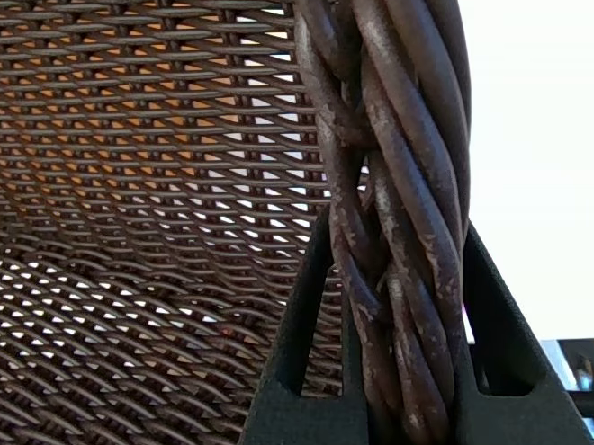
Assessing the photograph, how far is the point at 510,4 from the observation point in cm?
39.8

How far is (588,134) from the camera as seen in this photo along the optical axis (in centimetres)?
38.6

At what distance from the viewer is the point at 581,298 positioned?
399mm

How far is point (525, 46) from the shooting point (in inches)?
15.65

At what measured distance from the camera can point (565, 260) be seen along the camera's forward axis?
15.81 inches

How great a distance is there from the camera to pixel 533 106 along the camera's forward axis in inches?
15.73

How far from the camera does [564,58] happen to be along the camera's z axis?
387 mm

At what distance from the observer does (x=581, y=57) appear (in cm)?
38.2

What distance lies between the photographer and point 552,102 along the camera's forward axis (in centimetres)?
39.3
